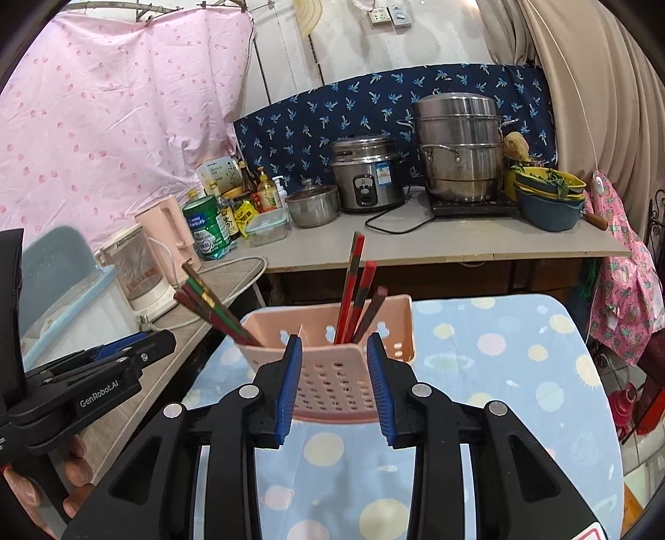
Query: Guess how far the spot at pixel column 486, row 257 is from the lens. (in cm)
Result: The camera is 50.5 centimetres from the spot at pixel column 486, row 257.
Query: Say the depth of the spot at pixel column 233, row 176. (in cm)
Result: 110.1 centimetres or so.
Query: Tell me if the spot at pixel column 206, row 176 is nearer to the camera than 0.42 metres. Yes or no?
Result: no
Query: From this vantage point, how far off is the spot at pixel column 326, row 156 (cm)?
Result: 106.7 centimetres, roughly.
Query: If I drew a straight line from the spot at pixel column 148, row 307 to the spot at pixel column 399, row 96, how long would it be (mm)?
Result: Best guess: 1117 millimetres.
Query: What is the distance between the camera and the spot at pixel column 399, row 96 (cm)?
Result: That's 81.6 centimetres.
